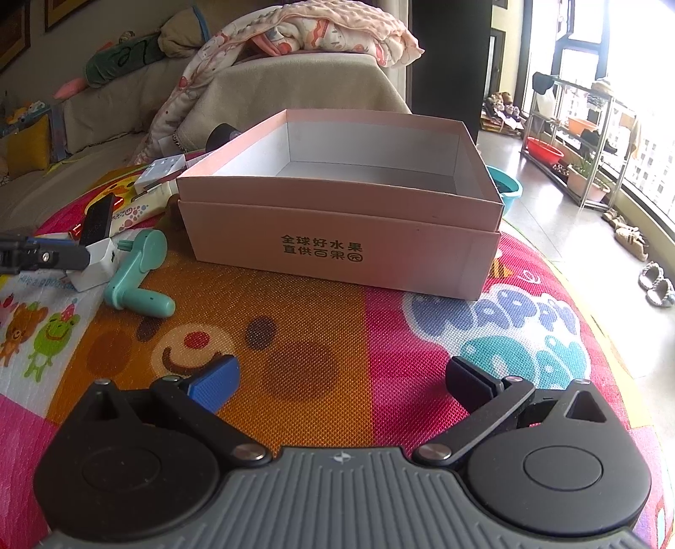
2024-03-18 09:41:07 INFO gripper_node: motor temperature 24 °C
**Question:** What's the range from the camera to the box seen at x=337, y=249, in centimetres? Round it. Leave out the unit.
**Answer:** 18

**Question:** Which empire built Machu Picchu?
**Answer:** The Inca Empire built Machu Picchu.

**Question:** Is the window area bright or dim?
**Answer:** Bright

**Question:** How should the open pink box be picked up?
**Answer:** Grip it gently by a side wall so the thin cardboard doesn't get crushed.

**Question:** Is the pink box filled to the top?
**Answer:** No, nothing is piled up to the top of the pink box.

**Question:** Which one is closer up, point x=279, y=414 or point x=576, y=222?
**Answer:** point x=279, y=414

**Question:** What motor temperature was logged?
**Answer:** 24 °C

